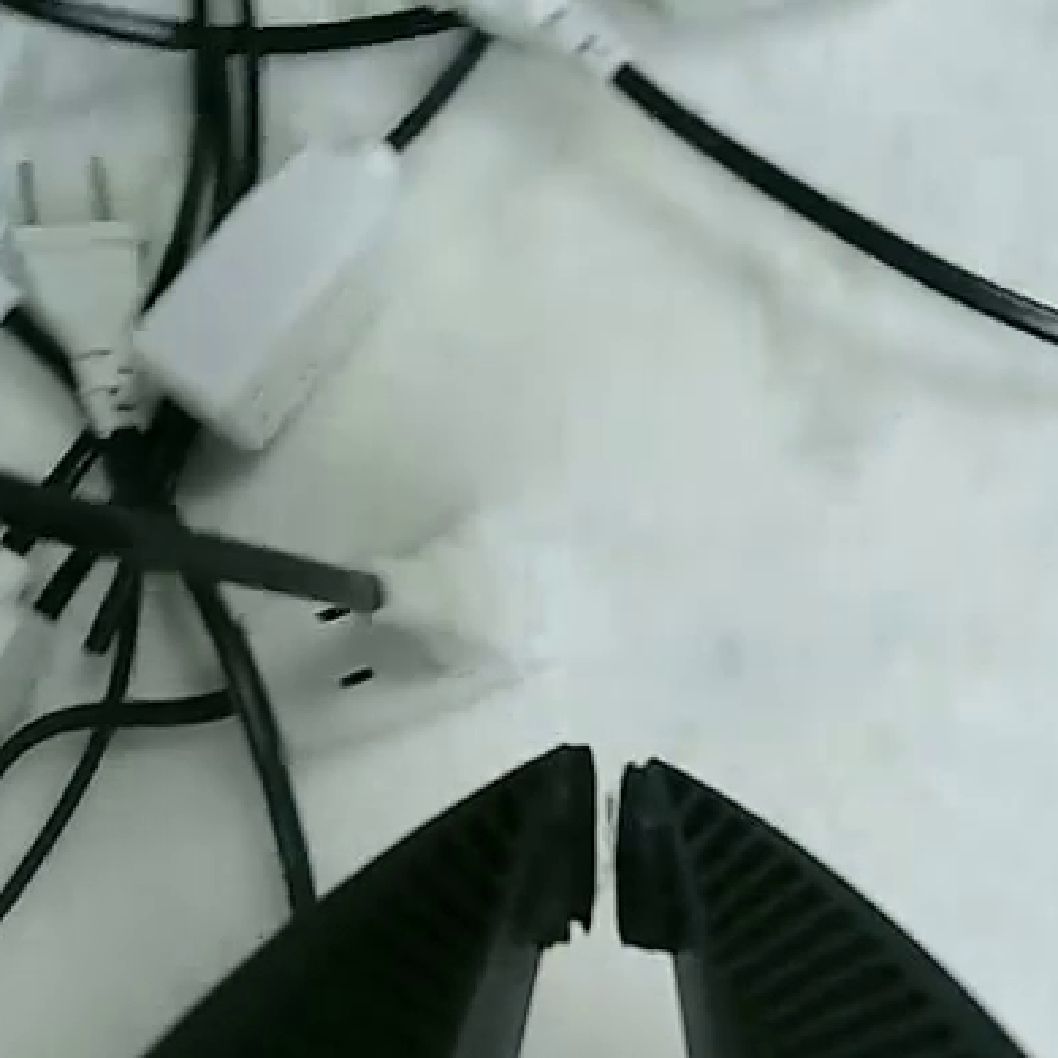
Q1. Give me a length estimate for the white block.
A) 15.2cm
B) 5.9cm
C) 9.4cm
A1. B

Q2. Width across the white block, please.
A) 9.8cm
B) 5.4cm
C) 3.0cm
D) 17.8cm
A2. C

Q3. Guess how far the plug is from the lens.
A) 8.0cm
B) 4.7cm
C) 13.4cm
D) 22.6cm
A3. D

